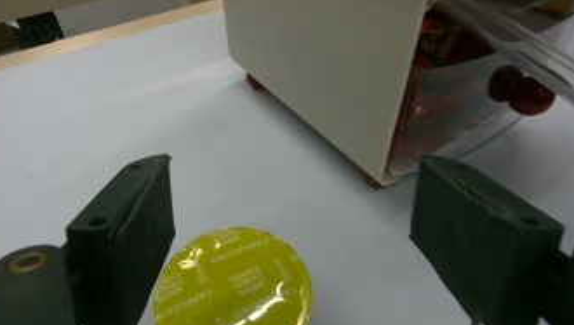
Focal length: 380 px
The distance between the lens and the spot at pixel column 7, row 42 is 69 in.
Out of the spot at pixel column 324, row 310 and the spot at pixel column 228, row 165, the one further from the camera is the spot at pixel column 228, row 165.
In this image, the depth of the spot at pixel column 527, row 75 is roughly 7 in.
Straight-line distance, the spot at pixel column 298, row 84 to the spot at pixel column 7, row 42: 85 in.
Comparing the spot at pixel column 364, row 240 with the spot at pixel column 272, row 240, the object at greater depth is the spot at pixel column 364, row 240.
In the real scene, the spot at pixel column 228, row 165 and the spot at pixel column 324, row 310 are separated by 4 in, point to point.
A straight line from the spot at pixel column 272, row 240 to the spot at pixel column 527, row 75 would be 5 in long.
